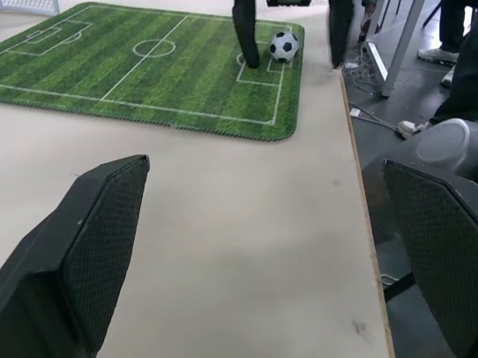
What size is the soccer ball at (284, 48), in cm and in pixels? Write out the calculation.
Actual size ≈ 2.2 cm
Edge pixels: (284, 33), (284, 63)
Size in the image = 63 − 33 = 30 px
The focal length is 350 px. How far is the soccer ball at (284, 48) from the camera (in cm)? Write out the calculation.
Distance = focal length × actual size / size in the image = 350 × 2.2 / 30 = 25.7 cm
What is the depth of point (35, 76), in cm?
23.0
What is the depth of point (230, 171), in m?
0.169
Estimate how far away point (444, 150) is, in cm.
38.2
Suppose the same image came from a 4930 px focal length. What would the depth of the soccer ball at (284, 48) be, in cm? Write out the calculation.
Distance = focal length × actual size / size in the image = 4930 × 2.2 / 30 = 361.5 cm
